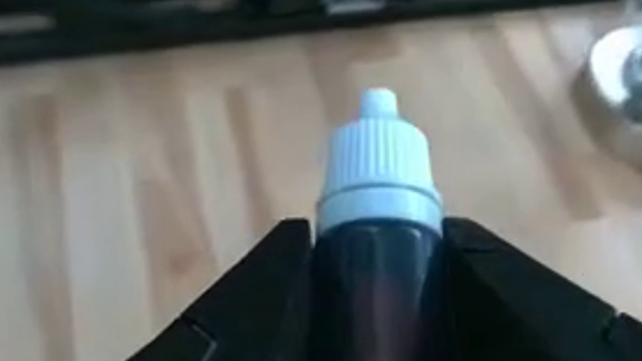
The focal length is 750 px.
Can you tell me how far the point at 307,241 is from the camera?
9.8cm

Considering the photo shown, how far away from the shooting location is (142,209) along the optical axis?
1.588 ft

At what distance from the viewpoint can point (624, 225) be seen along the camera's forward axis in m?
0.52

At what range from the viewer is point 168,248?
1.541 ft

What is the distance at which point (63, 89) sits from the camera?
533 mm

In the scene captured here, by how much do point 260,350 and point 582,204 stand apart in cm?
49.2

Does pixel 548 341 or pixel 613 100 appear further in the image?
pixel 613 100

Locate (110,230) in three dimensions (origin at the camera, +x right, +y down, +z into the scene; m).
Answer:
(-0.132, 0.031, 0.473)

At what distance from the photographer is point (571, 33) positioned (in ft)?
2.05

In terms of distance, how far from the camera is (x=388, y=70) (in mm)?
578

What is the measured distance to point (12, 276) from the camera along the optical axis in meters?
0.45

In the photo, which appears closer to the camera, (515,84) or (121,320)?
(121,320)

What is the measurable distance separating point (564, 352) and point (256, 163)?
0.45 m

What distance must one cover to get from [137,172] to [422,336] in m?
0.43

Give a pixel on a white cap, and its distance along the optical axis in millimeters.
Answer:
(378, 174), 100 millimeters

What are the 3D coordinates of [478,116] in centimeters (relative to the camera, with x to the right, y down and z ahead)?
(11.7, -4.8, 56.1)

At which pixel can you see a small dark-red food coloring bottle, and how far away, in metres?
(376, 308), 0.090 metres

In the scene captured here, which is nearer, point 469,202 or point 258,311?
point 258,311

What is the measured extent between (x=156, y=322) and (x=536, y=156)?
289 mm
